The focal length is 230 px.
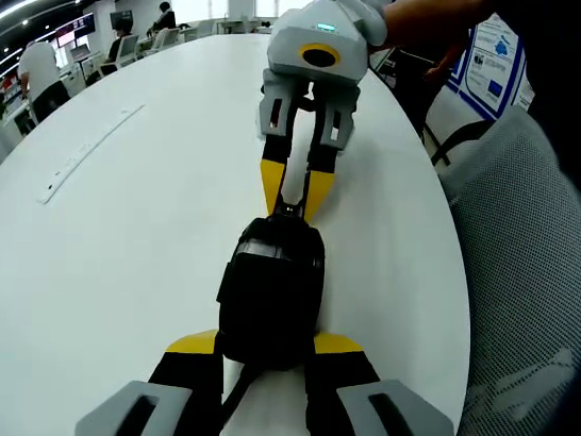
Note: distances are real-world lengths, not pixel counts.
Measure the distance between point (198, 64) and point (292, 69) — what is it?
669mm

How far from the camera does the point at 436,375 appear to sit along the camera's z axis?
0.402 feet

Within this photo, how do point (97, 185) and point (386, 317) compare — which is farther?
point (97, 185)

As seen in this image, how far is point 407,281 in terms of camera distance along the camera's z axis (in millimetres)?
177

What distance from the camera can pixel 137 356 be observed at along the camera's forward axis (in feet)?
0.391

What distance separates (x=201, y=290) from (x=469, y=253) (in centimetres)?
30.7

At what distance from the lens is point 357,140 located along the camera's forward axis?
0.304 m

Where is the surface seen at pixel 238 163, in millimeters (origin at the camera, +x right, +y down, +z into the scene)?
(-60, -65, 255)

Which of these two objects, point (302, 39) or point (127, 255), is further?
point (127, 255)

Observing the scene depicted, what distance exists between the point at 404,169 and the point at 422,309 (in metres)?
0.188

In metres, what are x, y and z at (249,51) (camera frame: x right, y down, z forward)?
(-0.147, -0.649, 0.693)

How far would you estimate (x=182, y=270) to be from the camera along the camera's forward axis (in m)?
0.169

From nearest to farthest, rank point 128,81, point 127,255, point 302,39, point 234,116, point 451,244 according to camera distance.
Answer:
point 302,39 < point 127,255 < point 451,244 < point 234,116 < point 128,81

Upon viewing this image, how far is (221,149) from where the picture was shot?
0.889 ft

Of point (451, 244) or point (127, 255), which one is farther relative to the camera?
point (451, 244)

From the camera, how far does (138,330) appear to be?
133 mm

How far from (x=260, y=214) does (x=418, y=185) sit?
0.204m

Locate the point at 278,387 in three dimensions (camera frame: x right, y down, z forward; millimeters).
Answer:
(-6, 115, 122)

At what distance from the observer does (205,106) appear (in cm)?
35.3

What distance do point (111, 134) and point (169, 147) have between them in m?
0.182

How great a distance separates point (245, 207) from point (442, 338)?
0.222 m

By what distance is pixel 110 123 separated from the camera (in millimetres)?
336

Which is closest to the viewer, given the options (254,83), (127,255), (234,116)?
(127,255)
